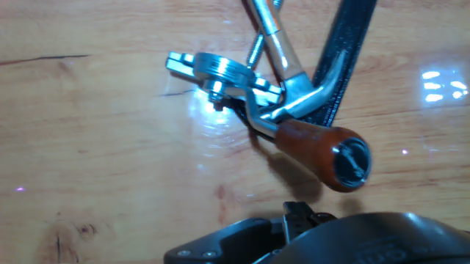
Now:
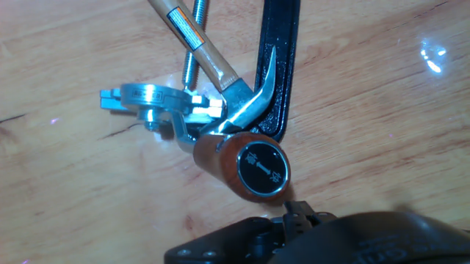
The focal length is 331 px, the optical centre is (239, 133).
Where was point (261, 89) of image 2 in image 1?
[321, 86]
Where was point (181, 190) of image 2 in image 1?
[220, 161]
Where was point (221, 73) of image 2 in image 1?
[288, 63]
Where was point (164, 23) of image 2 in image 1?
[241, 1]
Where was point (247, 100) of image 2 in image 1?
[306, 93]
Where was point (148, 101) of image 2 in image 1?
[222, 74]
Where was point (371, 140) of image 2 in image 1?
[404, 156]
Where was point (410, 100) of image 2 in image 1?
[448, 128]
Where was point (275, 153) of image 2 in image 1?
[364, 151]
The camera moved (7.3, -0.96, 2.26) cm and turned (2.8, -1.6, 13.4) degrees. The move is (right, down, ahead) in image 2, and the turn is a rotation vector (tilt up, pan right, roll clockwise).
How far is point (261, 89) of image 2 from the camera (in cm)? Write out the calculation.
In image 1: (321, 86)
Lens distortion: small
Corrected for the turn = (321, 86) rotated by (-2.8, 1.6, -13.4) degrees = (319, 83)
Shift in x = 319 − 261 = 58 px
Pixels from centre = 319 − 239 = 80 px
Depth = (focal length × move right − pixels from centre × move ahead) / shift = (331 × 7.3 − 80 × 2.26) / 58 = (2416.3 − 180.8) / 58 = 2235.5 / 58 = 38.5 cm
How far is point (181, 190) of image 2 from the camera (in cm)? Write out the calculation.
In image 1: (220, 161)
Lens distortion: small
Corrected for the turn = (220, 161) rotated by (-2.8, 1.6, -13.4) degrees = (238, 180)
Shift in x = 238 − 181 = 57 px
Pixels from centre = 238 − 239 = -1 px
Depth = (focal length × move right − pixels from centre × move ahead) / shift = (331 × 7.3 − (-1) × 2.26) / 57 = (2416.3 − (-2.26)) / 57 = 2418.56 / 57 = 42.4 cm
